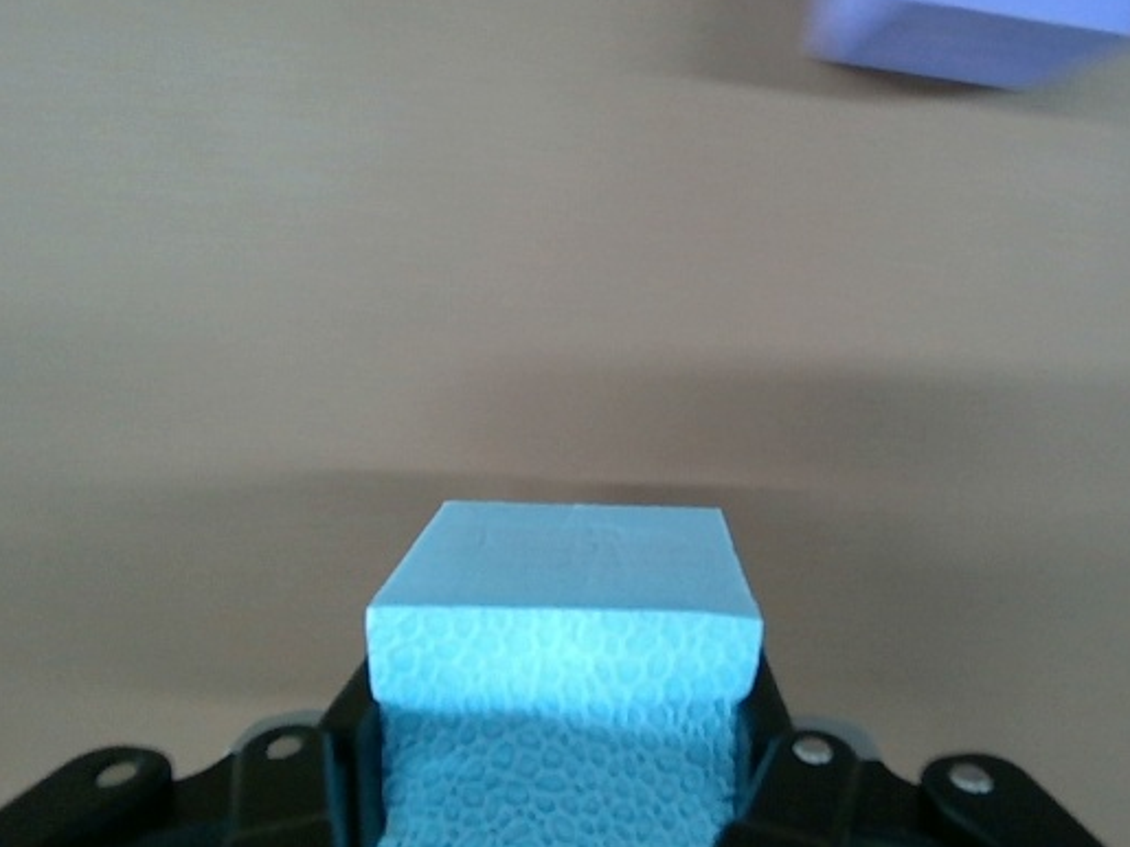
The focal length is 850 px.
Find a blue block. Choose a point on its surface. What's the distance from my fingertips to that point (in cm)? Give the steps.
Where the fingertips would meet: at (577, 670), depth: about 16.4 cm
Blue block: at (567, 648), depth: about 13.5 cm
Ahead = object depth - fingertip depth = 13.5 - 16.4 = -2.9 cm
Right of the fingertips: about 0.0 cm
Down from the fingertips: about -1.4 cm
Total distance = sqrt(ahead^2 + right^2 + down^2) = sqrt((-2.9)^2 + 0.0^2 + (-1.4)^2) = 3.2 cm
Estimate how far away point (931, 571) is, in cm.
25.8
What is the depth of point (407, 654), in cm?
13.3
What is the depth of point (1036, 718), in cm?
26.6
